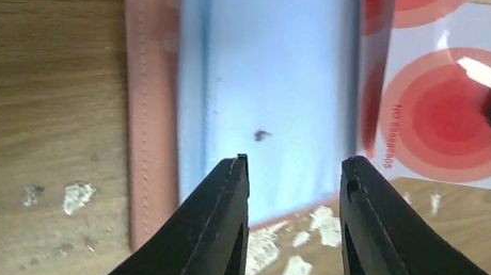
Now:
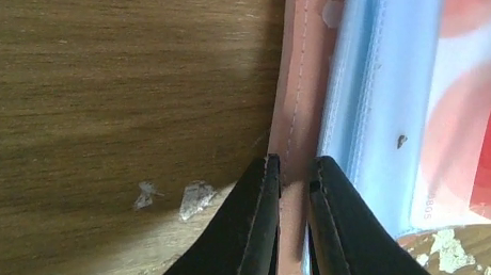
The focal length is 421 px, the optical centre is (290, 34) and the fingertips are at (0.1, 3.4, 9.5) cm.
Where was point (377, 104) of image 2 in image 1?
[223, 108]
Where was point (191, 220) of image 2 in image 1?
[75, 213]
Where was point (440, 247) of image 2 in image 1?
[319, 225]
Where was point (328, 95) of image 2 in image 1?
[179, 104]
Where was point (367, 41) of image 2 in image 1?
[205, 61]
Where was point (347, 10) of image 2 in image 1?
[181, 39]
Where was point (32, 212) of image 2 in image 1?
out of view
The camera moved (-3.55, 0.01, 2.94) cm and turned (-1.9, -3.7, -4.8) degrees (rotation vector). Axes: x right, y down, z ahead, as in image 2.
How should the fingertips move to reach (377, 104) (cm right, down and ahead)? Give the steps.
Same point in image 1: (223, 108)
Lens distortion: small
With the camera's turn undone = (223, 108) rotated by (1.9, 3.7, 4.8) degrees = (246, 88)
Parallax in x = 246 − 377 = -131 px
Pixels from centre = 246 − 290 = -44 px
Depth = (focal length × move right − pixels from centre × move ahead) ÷ parallax = (421 × (-3.55) − (-44) × 2.94) ÷ (-131) = (-1494.55 − (-129.36)) ÷ (-131) = -1365.19 ÷ (-131) = 10.4 cm
Right of the camera = (x − centre x) × depth ÷ focal length = (377 − 290) × 10.4 ÷ 421 = 2.1 cm
Down from the camera = (y − centre y) × depth ÷ focal length = (104 − 34) × 10.4 ÷ 421 = 1.7 cm
Offset = (right, down, depth) − fingertips = (2.1, 1.7, 10.4) − (0.1, 3.4, 9.5) = (2.0, -1.7, 0.9) cm
Would closing now pinch that exact spot? no
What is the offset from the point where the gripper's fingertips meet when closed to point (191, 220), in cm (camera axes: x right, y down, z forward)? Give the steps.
Same point in image 1: (75, 213)
Lens distortion: small
With the camera's turn undone = (75, 213) rotated by (1.9, 3.7, 4.8) degrees = (98, 175)
Parallax in x = 98 − 191 = -93 px
Pixels from centre = 98 − 290 = -192 px
Depth = (focal length × move right − pixels from centre × move ahead) ÷ parallax = (421 × (-3.55) − (-192) × 2.94) ÷ (-93) = (-1494.55 − (-564.48)) ÷ (-93) = -930.07 ÷ (-93) = 10.0 cm
Right of the camera = (x − centre x) × depth ÷ focal length = (191 − 290) × 10.0 ÷ 421 = -2.4 cm
Down from the camera = (y − centre y) × depth ÷ focal length = (220 − 34) × 10.0 ÷ 421 = 4.4 cm
Offset = (right, down, depth) − fingertips = (-2.4, 4.4, 10.0) − (0.1, 3.4, 9.5) = (-2.5, 1.0, 0.5) cm
Would closing now pinch that exact spot? maybe
